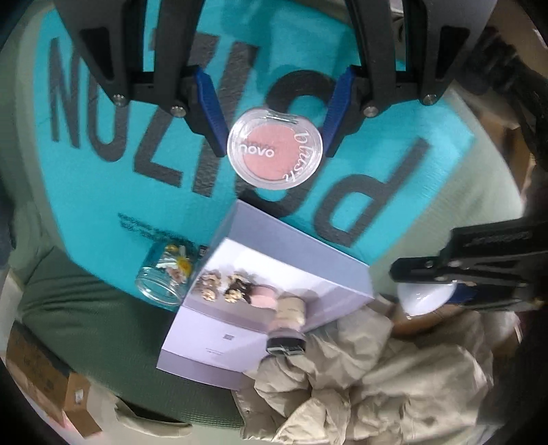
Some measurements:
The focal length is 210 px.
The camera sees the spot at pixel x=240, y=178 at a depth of 8.9 inches.
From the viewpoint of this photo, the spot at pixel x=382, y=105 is 2.8 inches away.
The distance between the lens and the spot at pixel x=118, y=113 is 6.9 inches.
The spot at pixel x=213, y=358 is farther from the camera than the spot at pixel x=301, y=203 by 5.8 inches.
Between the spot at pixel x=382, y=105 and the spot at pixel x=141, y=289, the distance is 13.8 inches.
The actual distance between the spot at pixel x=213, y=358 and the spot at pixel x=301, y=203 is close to 16.9 inches.
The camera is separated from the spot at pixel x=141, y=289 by 10.0 inches.
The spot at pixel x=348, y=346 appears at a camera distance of 13.3 inches.
